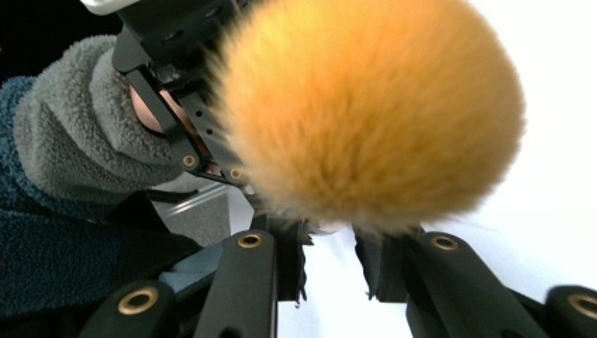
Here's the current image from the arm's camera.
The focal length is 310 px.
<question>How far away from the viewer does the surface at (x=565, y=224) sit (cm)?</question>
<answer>around 18.5 cm</answer>
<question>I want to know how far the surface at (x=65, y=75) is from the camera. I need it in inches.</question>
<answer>around 8.1 in</answer>
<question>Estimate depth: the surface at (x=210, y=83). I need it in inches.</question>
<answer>around 6.1 in</answer>
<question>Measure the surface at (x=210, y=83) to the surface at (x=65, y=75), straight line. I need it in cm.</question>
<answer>around 12.4 cm</answer>
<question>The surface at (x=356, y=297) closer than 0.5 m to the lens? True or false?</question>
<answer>true</answer>
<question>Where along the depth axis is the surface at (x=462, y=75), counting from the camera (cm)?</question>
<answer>around 5.2 cm</answer>
